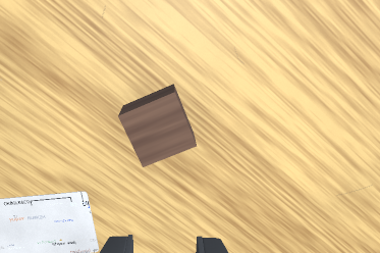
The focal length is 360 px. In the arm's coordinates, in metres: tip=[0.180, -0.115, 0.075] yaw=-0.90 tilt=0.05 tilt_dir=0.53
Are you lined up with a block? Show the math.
Block: at (157, 126)
Going straight down, the gripper lands at: (165, 149)
Offset right in the picture ≈ -0.005 m
Offset up in the picture ≈ 0.014 m
Picture right, in the arm's axes = (cos(yaw), sin(yaw)) = (cos(-0.90), sin(-0.90)) = (0.622, -0.783)
Picture up, in the arm's axes = (-sin(yaw), cos(yaw)) = (0.783, 0.622)
Move = offset right × picture right + offset up × picture up = -0.005 × (0.622, -0.783) + 0.014 × (0.783, 0.622) = (0.008, 0.013) m
Target = tip + move = (0.180, -0.115) + (0.008, 0.013) = (0.188, -0.102) m
Distance to move = √(0.008² + 0.013²) = 0.015 m
Lined up (within 0.02 m)? 0.015 < 0.02, so yes
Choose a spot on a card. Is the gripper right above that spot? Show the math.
Card: at (38, 225)
Going straight down, the gripper lands at: (165, 149)
Offset right in the picture ≈ -0.097 m
Offset up in the picture ≈ -0.074 m
Picture right, in the arm's axes = (cos(yaw), sin(yaw)) = (cos(-0.90), sin(-0.90)) = (0.622, -0.783)
Picture up, in the arm's axes = (-sin(yaw), cos(yaw)) = (0.783, 0.622)
Move = offset right × picture right + offset up × picture up = -0.097 × (0.622, -0.783) + (-0.074) × (0.783, 0.622) = (-0.118, 0.030) m
Target = tip + move = (0.180, -0.115) + (-0.118, 0.030) = (0.062, -0.085) m
Distance to move = √((-0.118)² + 0.030²) = 0.122 m
Lined up (within 0.02 m)? 0.122 ≥ 0.02, so no
